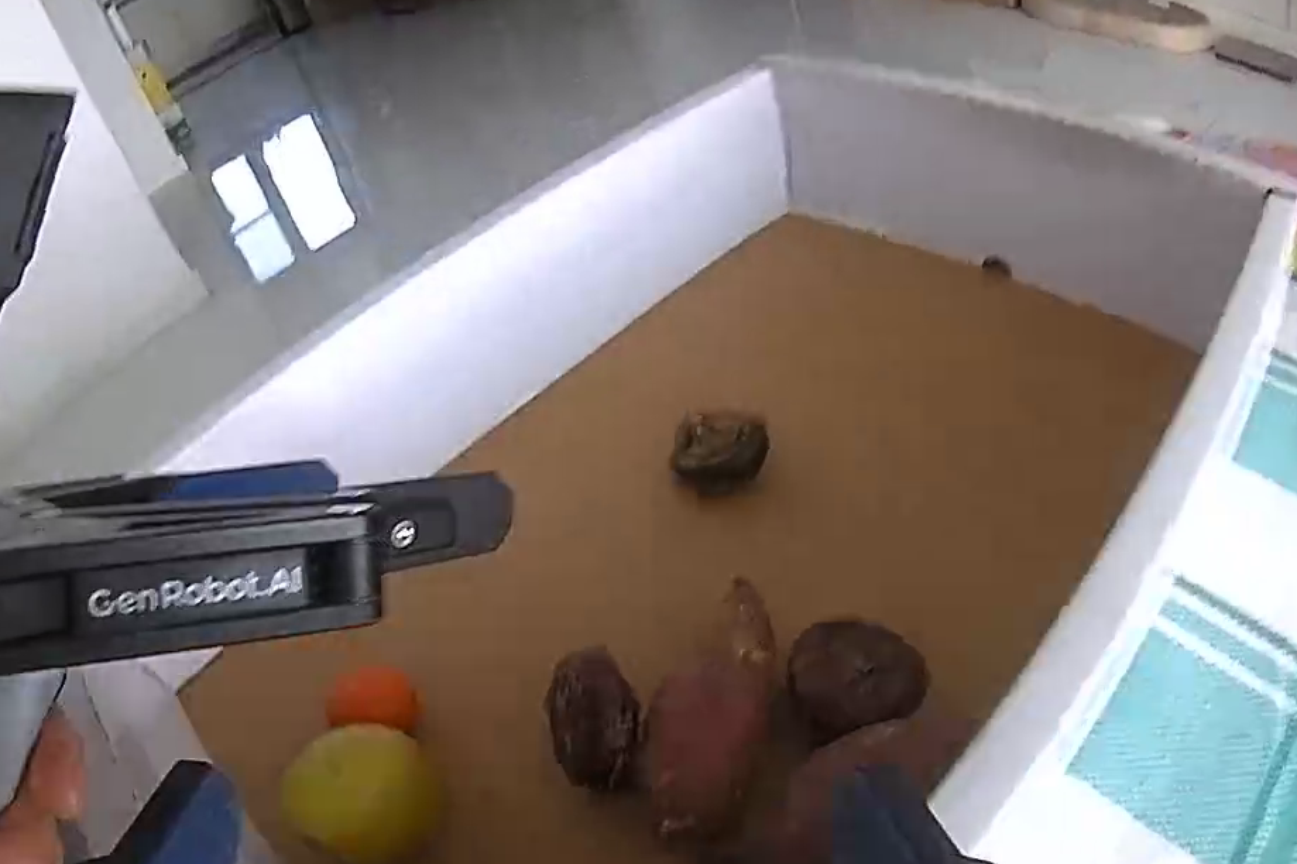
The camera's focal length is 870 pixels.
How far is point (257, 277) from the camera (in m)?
2.023
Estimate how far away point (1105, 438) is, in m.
0.303
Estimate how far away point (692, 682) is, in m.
0.256
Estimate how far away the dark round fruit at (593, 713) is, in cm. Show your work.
Physical size ≈ 4.7 cm
Opposite edges: (581, 650), (609, 792)
Size in pixels = √((609 − 581)² + (792 − 650)²) = 145 px
Distance = focal length × physical size / size in pixels = 870 × 4.7 / 145 = 28.2 cm
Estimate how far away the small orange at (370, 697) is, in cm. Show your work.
Physical size ≈ 3.2 cm
Opposite edges: (331, 694), (420, 701)
Size in pixels = √((420 − 331)² + (701 − 694)²) = 89 px
Distance = focal length × physical size / size in pixels = 870 × 3.2 / 89 = 31.3 cm
